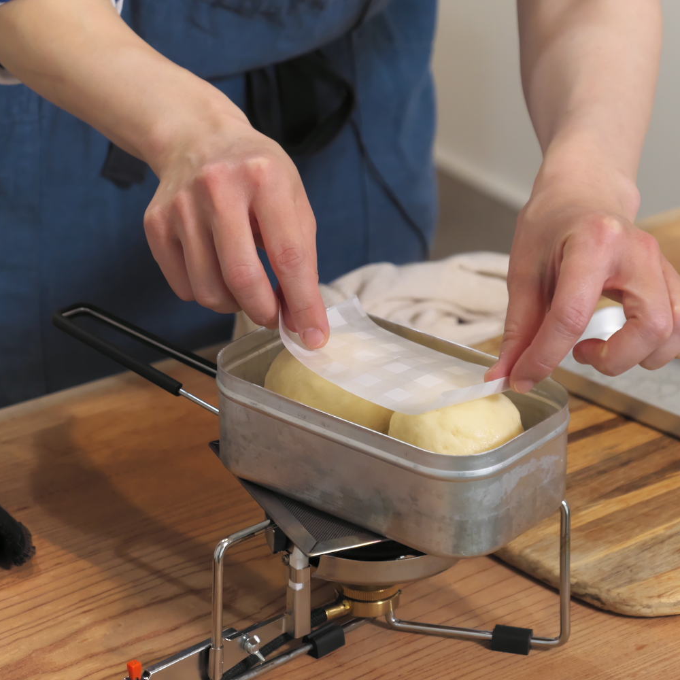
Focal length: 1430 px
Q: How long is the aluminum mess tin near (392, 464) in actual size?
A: 0.159m
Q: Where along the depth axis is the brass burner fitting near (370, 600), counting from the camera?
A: 0.695m
